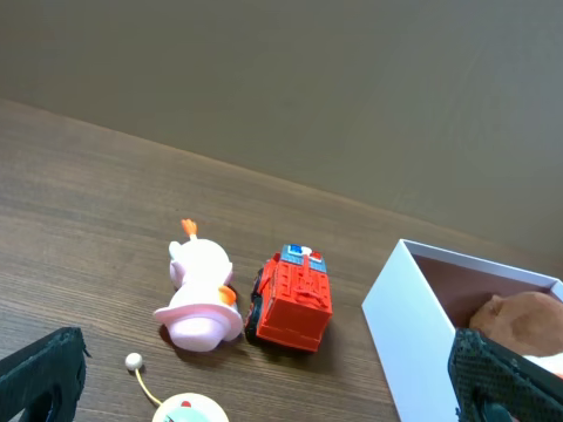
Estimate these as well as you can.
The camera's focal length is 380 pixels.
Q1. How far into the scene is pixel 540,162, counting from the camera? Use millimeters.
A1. Roughly 616 mm.

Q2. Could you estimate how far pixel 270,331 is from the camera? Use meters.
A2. Roughly 0.295 m.

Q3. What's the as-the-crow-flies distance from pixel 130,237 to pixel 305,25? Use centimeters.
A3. Roughly 36.0 cm.

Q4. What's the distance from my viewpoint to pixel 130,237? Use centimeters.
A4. Roughly 38.6 cm.

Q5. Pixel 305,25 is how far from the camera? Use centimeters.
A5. Roughly 51.5 cm.

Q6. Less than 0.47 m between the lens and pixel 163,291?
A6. Yep.

